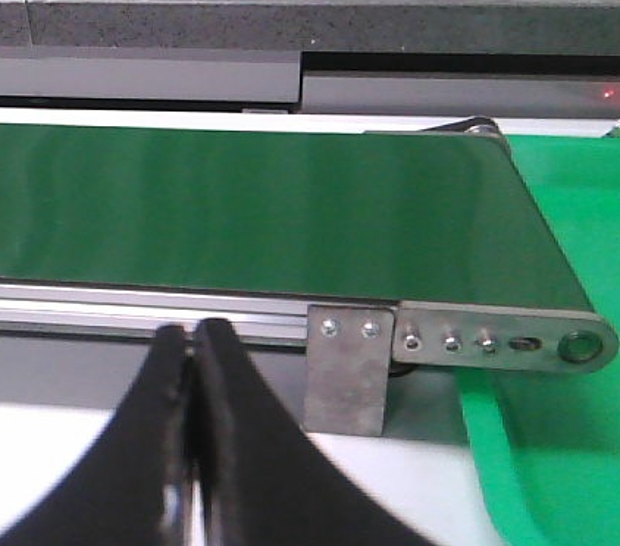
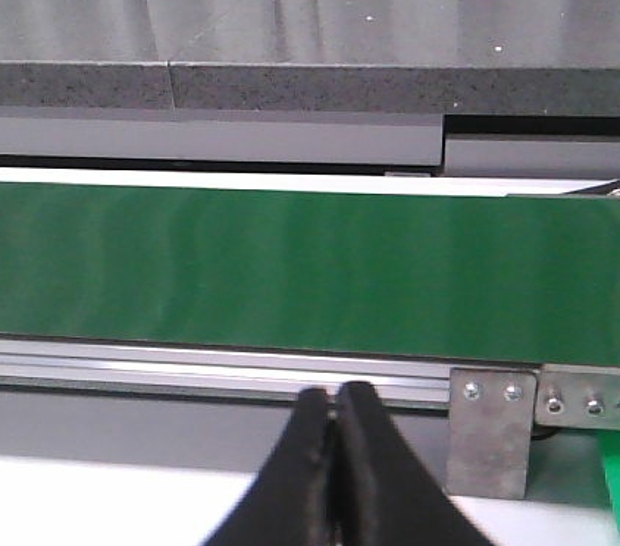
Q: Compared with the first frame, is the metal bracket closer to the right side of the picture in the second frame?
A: Yes
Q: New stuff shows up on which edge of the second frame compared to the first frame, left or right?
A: Left
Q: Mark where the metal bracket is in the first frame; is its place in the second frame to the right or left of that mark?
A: Right
